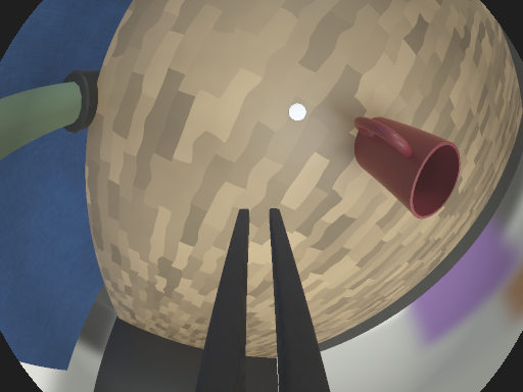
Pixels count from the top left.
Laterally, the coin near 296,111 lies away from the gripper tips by 4.0 cm right.
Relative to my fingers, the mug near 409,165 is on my right.
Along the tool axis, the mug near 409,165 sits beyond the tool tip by 1.4 cm.
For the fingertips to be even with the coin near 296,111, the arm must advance 10.4 cm.
